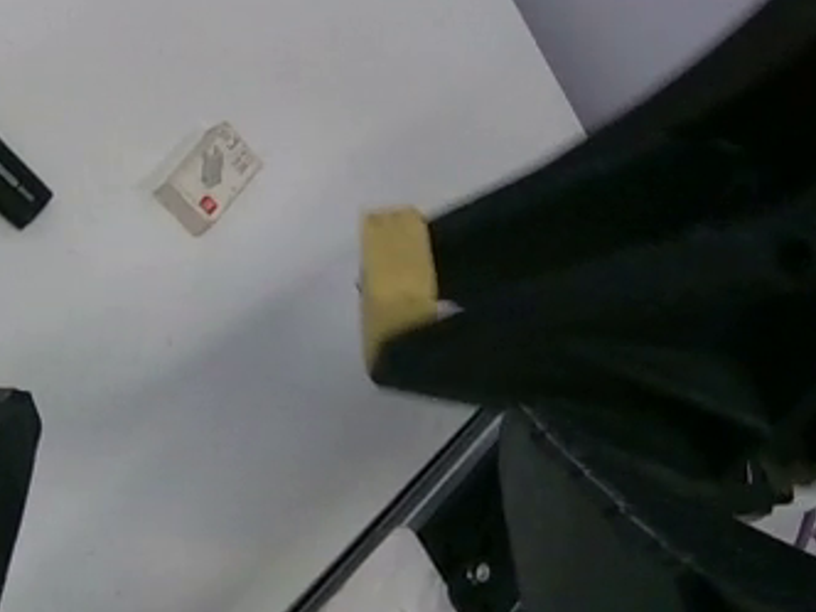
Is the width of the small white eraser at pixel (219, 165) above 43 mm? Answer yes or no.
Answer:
No
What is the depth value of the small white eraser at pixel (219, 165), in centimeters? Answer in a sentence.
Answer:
From where the picture was taken, the small white eraser at pixel (219, 165) is about 47.5 cm away.
